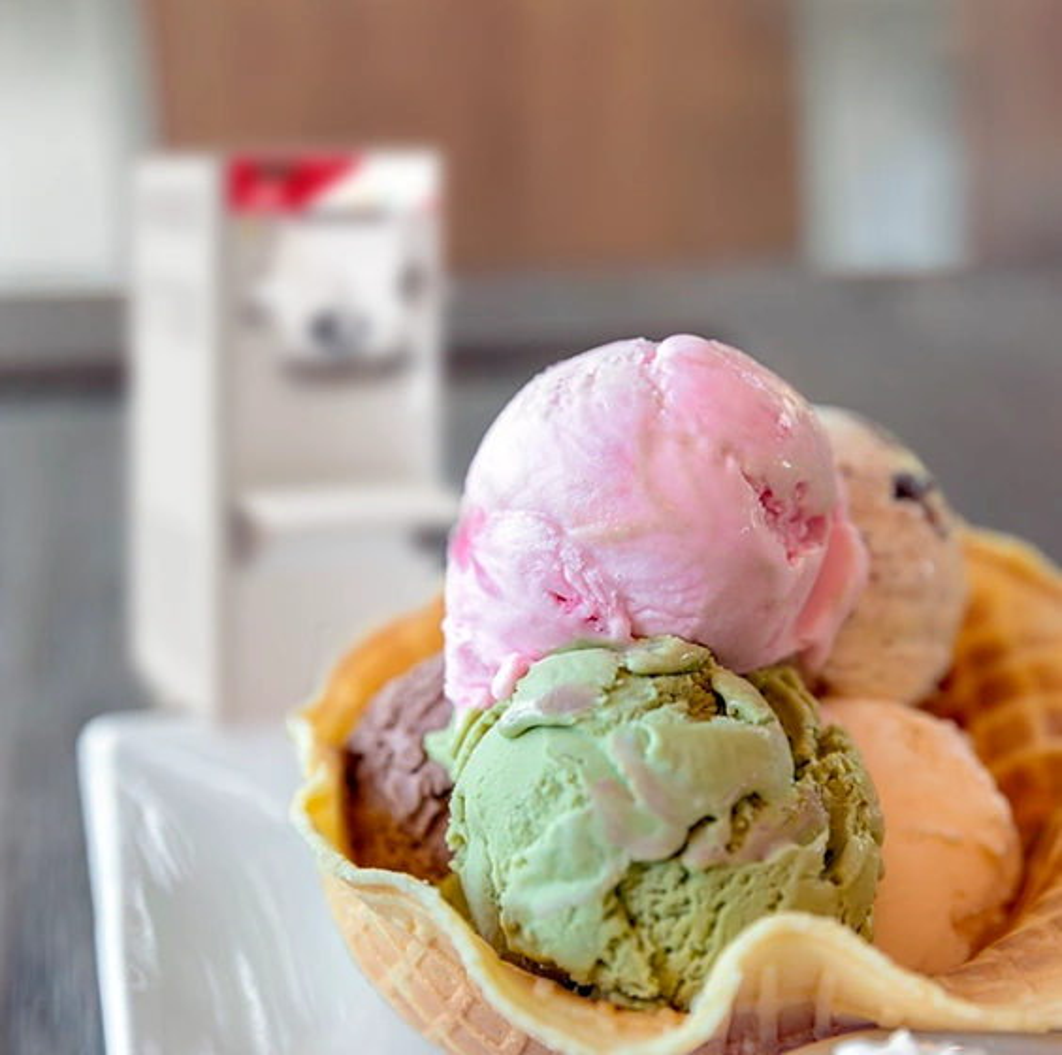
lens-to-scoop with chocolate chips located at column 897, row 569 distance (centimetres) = 38
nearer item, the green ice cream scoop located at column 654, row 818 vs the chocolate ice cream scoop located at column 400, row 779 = green ice cream scoop
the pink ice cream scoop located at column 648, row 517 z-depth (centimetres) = 31
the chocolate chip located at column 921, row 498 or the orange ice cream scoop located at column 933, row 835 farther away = chocolate chip
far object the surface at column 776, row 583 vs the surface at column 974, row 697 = surface at column 974, row 697
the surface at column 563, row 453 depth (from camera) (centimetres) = 32
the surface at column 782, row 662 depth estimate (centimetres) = 33
